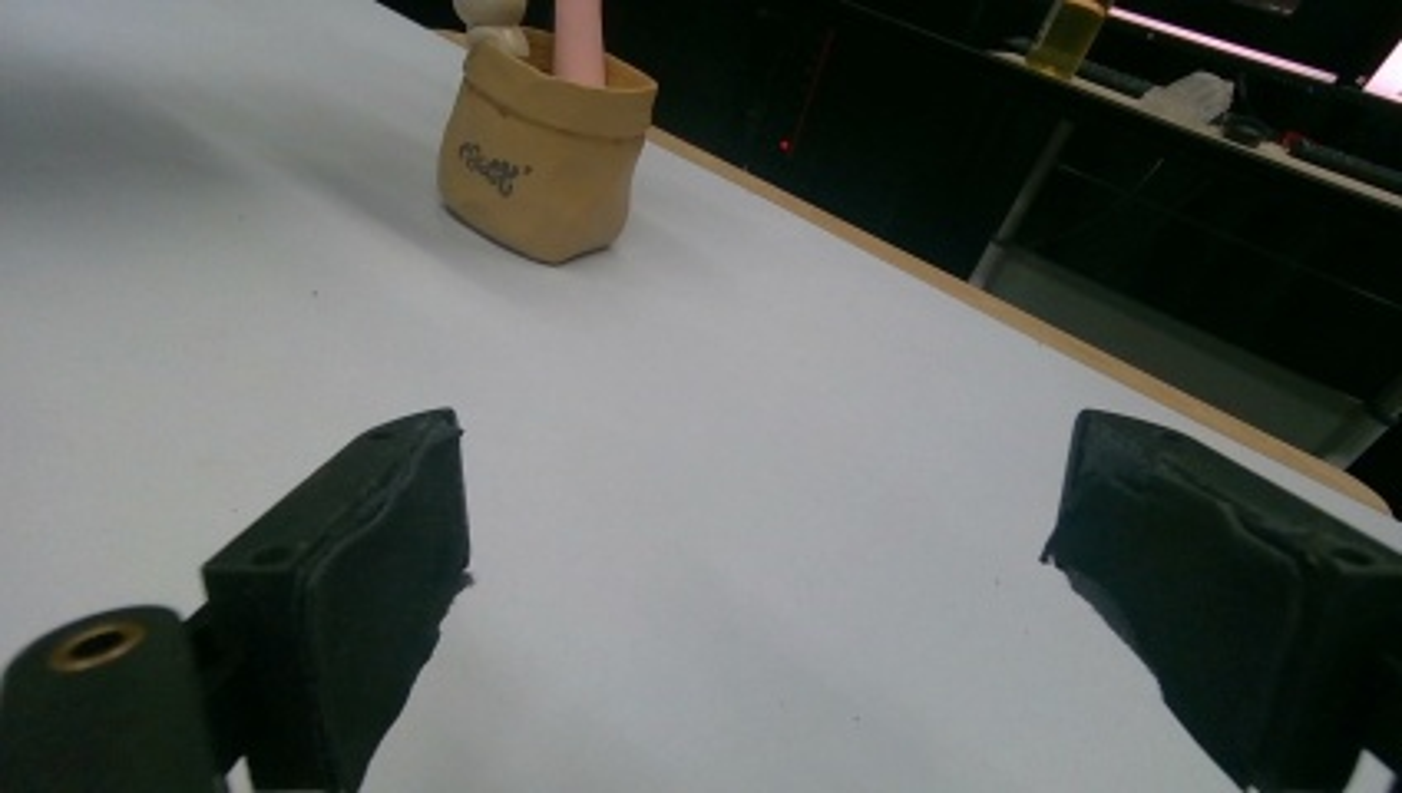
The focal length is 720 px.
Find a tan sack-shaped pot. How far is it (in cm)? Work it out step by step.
Location: (543, 137)
Edge pixels: (451, 120), (633, 172)
Apparent span = sqrt((633 - 451)^2 + (172 - 120)^2) = 189 px
Physical span: about 7.7 cm
Distance = focal length * physical span / apparent span = 720 * 7.7 / 189 = 29.3 cm
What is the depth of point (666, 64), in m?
1.730
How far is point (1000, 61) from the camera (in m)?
1.048
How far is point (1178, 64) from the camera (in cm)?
132.9
